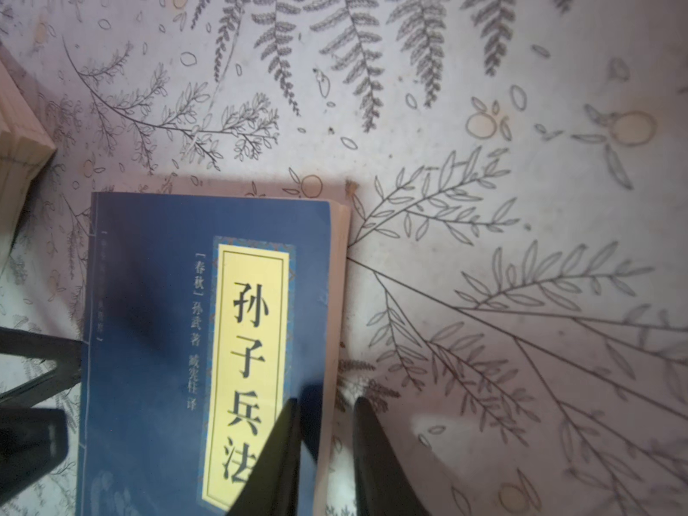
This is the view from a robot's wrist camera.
depth of the spot at pixel (225, 322) (metres): 0.109
the spot at pixel (590, 282) distance to camera (metres): 0.080
farther of the spot at pixel (237, 79) and the spot at pixel (422, 105): spot at pixel (237, 79)
lens-to-spot at pixel (485, 204) distance (metres): 0.087
the spot at pixel (608, 253) camera range (metres): 0.078
camera-to-spot at pixel (482, 187) distance (metres): 0.087
